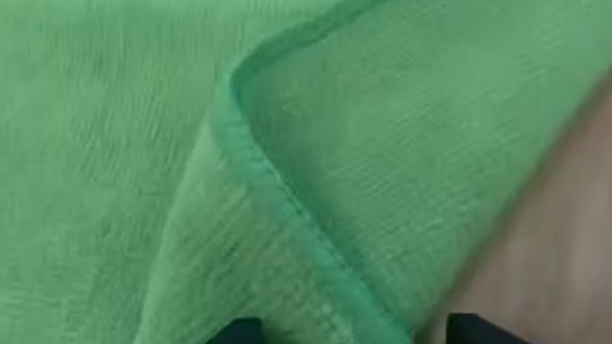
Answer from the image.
How far does the camera sit from point 86,54? Round it. Write numbers in words.

Fifteen centimetres.

Need to know the nearer one: point 62,187 or point 377,207.

Point 377,207.

What's the z-distance of point 461,136 from the camera? Round it. Write numbers in words.

Twelve centimetres.

Point 72,203 is how far from the camera? Round it. Write numbers in words.

Fourteen centimetres.

how far away is point 408,330 from the camera in this shot
Round it. Write numbers in words.

Eleven centimetres.

What distance separates point 115,218 from the camera? Round it. Write numbers in words.

Thirteen centimetres.

How far off is point 62,187 from point 408,330? Round it. Write numbers in words.

Eight centimetres.

